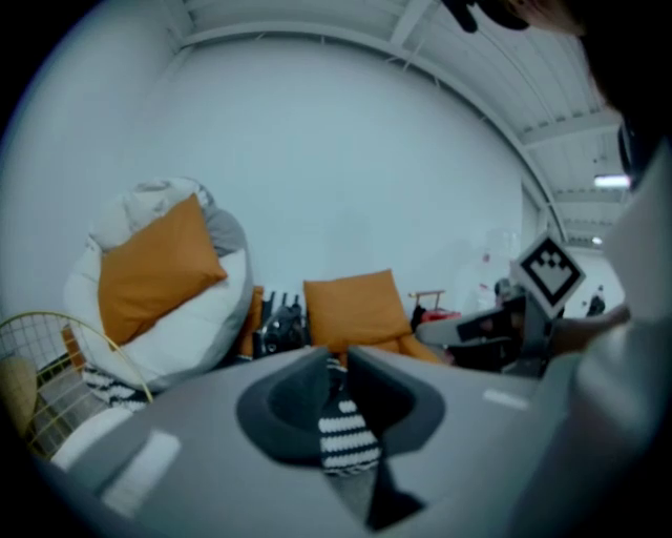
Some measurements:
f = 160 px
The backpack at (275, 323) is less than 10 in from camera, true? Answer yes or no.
no
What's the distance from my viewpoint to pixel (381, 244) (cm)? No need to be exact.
91 cm
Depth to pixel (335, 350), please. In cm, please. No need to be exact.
68 cm
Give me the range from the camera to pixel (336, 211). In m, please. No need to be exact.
0.84 m
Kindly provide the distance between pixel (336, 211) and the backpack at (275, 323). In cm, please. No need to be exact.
64 cm
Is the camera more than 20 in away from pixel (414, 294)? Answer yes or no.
yes
